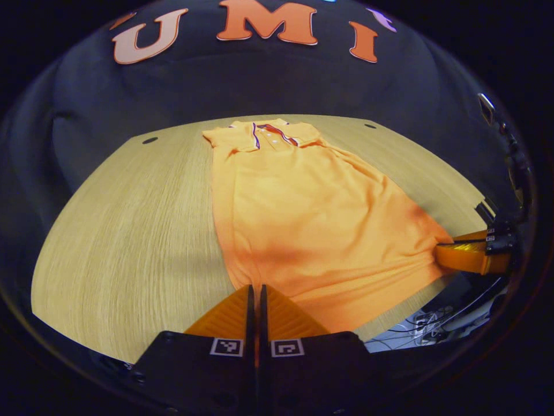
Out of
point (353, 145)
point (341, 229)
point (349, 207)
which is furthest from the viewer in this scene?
point (353, 145)

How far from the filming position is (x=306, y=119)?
0.634 m

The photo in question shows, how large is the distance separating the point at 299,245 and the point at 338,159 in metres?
0.231

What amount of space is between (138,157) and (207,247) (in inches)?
16.04

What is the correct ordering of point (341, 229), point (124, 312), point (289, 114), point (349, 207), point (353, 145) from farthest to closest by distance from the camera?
1. point (289, 114)
2. point (353, 145)
3. point (349, 207)
4. point (341, 229)
5. point (124, 312)

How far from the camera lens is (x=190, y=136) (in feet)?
1.550

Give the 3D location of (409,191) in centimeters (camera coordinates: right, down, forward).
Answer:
(25.1, -3.6, 28.1)

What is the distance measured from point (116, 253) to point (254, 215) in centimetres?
19.2

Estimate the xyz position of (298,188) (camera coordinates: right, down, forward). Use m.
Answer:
(0.032, -0.033, 0.268)

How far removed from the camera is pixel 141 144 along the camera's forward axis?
0.468 meters

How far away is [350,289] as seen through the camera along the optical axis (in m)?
0.150

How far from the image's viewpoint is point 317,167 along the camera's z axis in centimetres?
31.7

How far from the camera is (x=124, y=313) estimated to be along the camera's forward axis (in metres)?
0.106

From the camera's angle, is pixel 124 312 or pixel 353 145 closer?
pixel 124 312

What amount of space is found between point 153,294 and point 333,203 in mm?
247

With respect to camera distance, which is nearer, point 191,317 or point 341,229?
point 191,317

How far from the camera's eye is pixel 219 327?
0.079 m

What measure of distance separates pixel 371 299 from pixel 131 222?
0.315 metres

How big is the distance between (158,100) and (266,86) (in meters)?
0.423

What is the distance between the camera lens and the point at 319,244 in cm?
19.1

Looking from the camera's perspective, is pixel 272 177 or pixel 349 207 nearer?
pixel 349 207

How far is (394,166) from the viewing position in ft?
1.167

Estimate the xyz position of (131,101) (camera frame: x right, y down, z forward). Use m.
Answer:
(-0.551, -0.489, 0.435)
